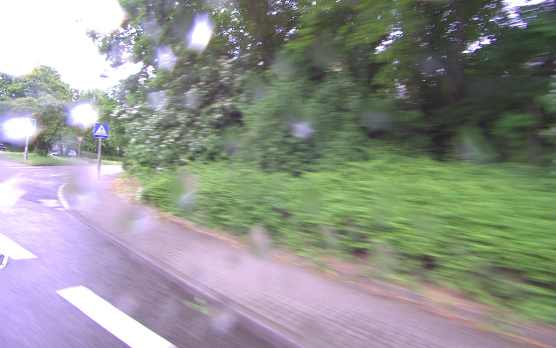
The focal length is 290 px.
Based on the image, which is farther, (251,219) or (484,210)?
(251,219)

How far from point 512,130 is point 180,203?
23.6ft

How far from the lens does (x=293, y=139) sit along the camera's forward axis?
246 inches

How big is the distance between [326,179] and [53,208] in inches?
302

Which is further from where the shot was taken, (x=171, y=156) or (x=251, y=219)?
(x=171, y=156)

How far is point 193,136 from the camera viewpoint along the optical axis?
8.61m

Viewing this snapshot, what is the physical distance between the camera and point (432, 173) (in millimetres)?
4978

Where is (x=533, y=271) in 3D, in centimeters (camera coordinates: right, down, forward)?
(273, 92, 306)

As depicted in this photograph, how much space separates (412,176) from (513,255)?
7.34 ft

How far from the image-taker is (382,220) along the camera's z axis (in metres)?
4.07

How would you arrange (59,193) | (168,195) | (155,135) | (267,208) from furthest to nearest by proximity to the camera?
(59,193) > (155,135) > (168,195) > (267,208)

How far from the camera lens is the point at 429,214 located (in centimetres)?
398

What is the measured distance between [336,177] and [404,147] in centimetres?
217

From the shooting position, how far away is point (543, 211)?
134 inches

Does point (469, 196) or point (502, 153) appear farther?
point (502, 153)

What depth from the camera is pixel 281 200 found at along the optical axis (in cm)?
513

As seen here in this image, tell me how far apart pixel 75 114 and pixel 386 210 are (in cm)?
3024

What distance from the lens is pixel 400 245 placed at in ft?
12.9

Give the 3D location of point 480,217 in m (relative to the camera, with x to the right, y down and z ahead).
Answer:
(2.53, 0.43, 3.58)

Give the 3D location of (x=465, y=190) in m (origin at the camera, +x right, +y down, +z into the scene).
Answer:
(2.80, 0.13, 4.30)

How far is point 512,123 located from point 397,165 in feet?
6.42

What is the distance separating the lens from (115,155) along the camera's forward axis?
224ft

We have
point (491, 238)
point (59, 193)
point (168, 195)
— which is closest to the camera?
point (491, 238)
